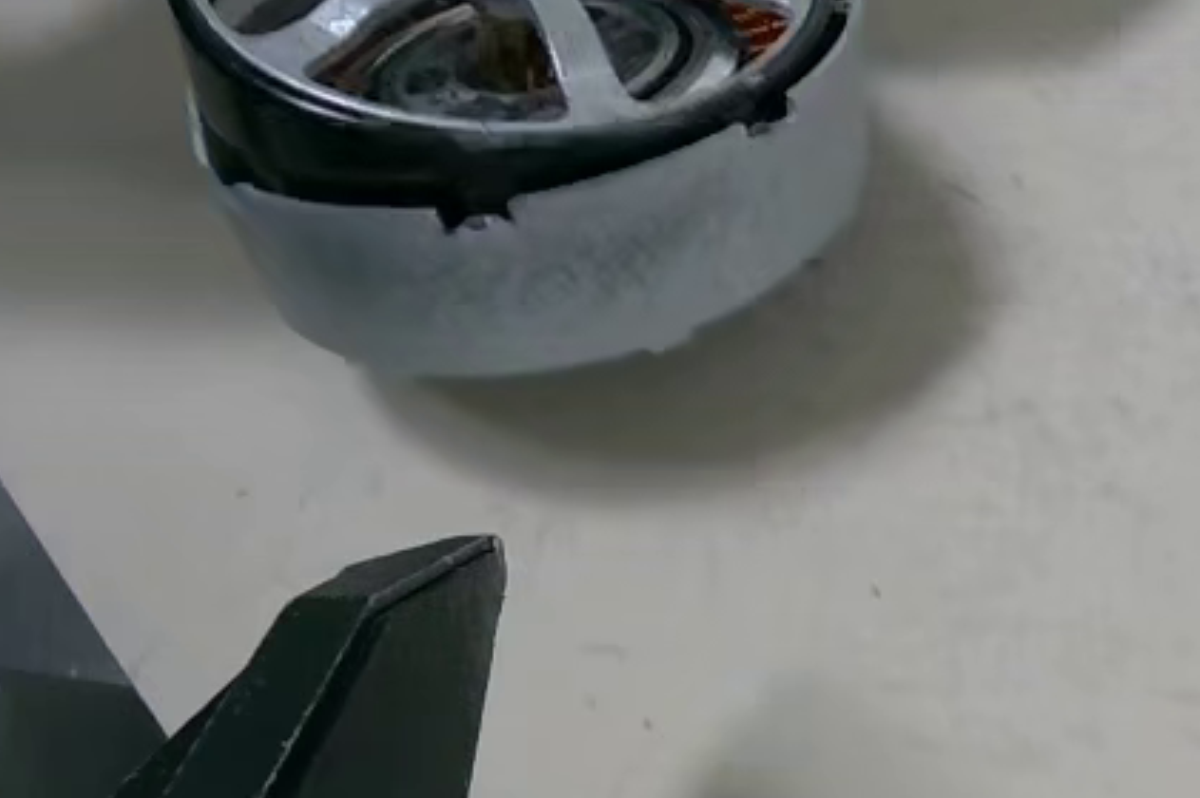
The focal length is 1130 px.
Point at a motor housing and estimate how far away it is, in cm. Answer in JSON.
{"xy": [542, 255], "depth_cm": 12.8}
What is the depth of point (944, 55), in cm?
19.2
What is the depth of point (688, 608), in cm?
14.3
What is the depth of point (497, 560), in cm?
9.9
